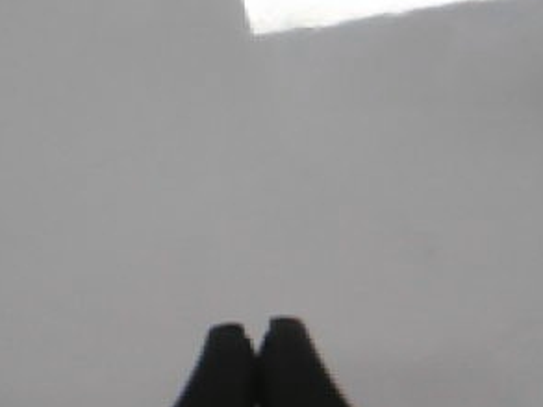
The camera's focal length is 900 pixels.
lens-to-point (93,354) distance = 29 cm.
point (178,339)–point (443,271) distance = 9 cm.
point (443,271) observed depth = 28 cm.
estimated depth of point (319,259) = 29 cm.
